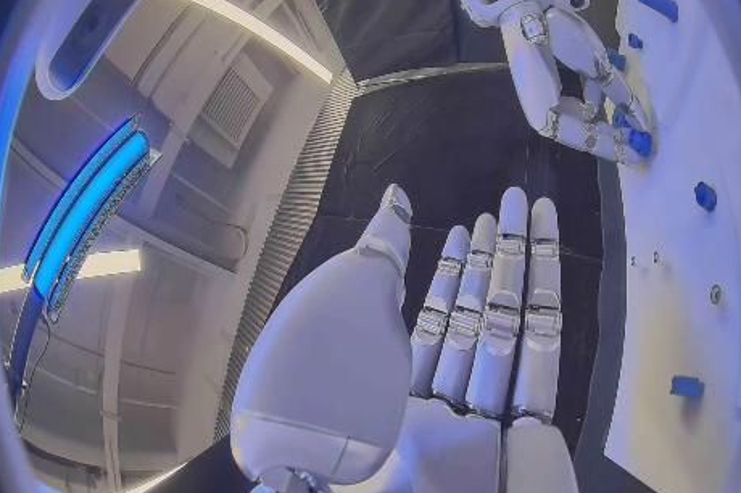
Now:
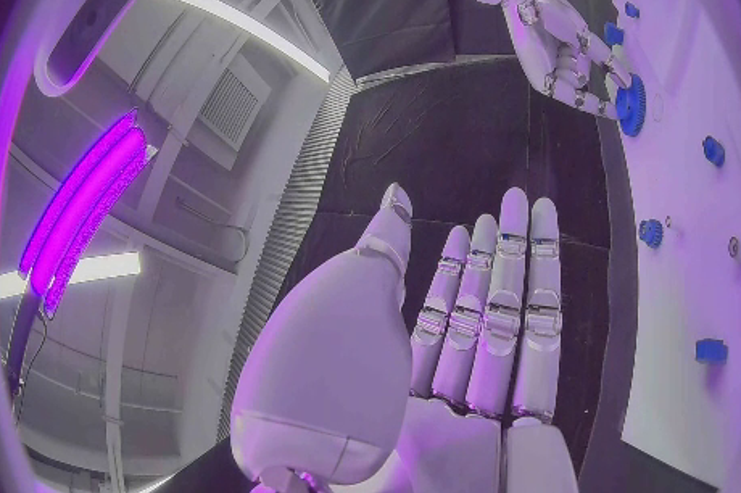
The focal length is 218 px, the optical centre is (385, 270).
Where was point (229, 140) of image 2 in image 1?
[230, 139]
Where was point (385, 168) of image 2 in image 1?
[386, 173]
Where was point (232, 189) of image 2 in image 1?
[233, 187]
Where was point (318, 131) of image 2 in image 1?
[319, 132]
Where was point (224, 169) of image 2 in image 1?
[225, 168]
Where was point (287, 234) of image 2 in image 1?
[287, 235]
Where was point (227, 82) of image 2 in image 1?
[230, 80]
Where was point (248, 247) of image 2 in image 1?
[248, 246]
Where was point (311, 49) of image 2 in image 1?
[314, 49]
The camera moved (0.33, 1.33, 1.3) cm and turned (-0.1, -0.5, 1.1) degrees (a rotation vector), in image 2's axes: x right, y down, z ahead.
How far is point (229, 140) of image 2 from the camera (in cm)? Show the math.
Match in image 1: (230, 139)
Lens distortion: too large to triangulate
Depth ≈ 172.1 cm
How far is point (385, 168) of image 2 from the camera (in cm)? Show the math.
Match in image 1: (386, 173)
Lens distortion: too large to triangulate
Depth ≈ 102.6 cm
